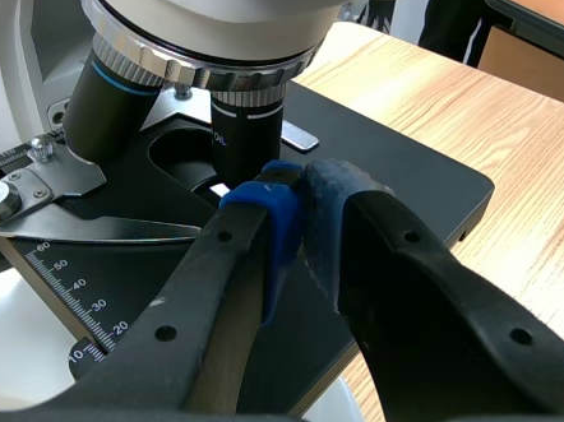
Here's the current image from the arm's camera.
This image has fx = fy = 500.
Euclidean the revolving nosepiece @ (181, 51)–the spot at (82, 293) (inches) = 2.8
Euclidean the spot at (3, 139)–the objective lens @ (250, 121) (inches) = 5.5
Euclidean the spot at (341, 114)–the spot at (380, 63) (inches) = 18.0
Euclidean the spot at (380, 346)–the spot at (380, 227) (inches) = 0.9
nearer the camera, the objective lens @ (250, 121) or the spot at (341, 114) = objective lens @ (250, 121)
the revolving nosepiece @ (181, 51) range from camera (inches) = 4.4
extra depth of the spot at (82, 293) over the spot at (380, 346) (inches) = 1.5
